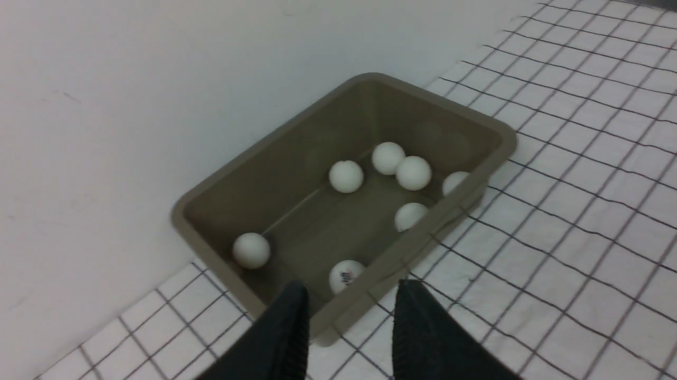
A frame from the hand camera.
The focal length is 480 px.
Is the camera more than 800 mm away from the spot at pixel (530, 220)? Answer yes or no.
no
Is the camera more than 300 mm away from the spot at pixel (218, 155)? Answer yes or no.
yes
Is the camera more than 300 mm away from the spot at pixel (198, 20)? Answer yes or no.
yes
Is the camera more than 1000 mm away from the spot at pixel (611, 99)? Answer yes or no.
no
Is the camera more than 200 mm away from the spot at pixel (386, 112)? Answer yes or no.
yes
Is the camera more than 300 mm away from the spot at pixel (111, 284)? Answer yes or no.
yes
